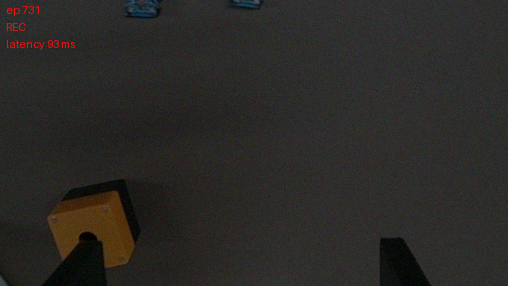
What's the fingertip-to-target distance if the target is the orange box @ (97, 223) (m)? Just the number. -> 0.41
